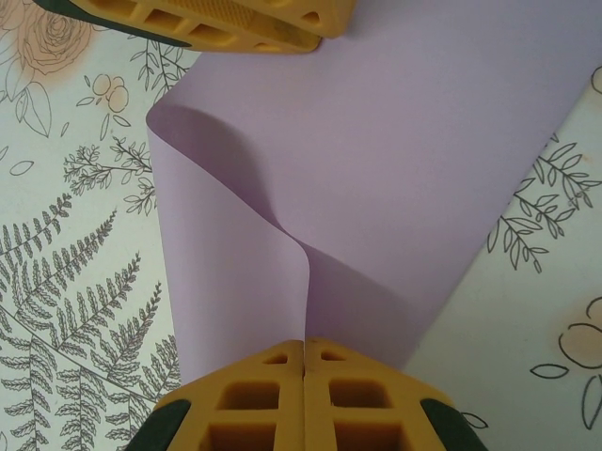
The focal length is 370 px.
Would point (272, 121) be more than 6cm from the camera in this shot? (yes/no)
Yes
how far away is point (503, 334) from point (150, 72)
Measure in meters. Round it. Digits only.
0.13
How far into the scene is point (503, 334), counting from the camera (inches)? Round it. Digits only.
3
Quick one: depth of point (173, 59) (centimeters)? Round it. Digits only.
12
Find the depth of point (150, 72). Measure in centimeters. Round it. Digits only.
12
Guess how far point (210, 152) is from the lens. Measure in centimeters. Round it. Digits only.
11
